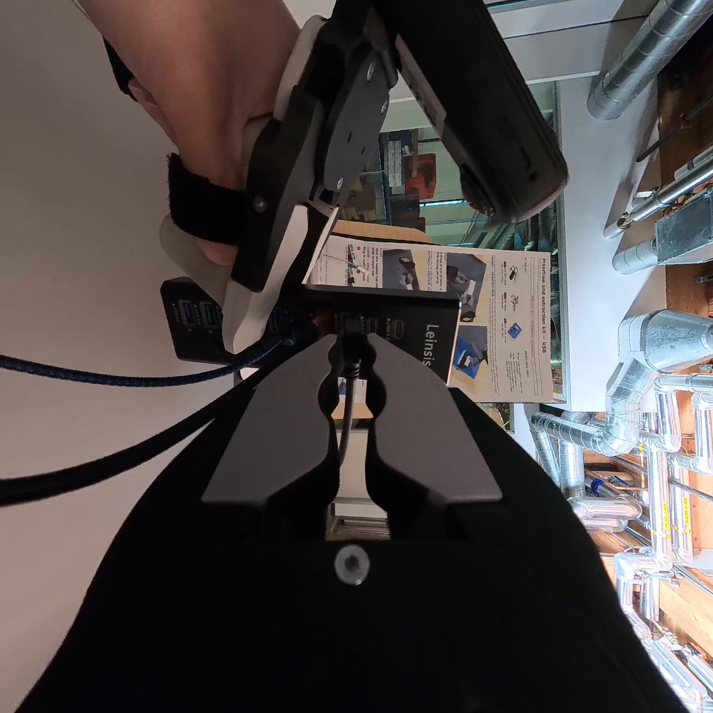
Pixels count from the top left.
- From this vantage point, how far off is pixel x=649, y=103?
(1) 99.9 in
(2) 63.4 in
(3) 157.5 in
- 1
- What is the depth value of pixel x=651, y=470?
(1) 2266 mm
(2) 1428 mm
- 1
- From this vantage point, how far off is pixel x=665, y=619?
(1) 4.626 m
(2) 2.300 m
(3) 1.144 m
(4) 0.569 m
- 2
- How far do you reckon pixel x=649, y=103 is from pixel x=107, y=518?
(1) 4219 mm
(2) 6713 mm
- 1
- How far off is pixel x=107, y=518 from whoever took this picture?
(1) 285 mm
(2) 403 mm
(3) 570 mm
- 1
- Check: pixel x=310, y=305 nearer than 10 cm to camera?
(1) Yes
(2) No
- 2
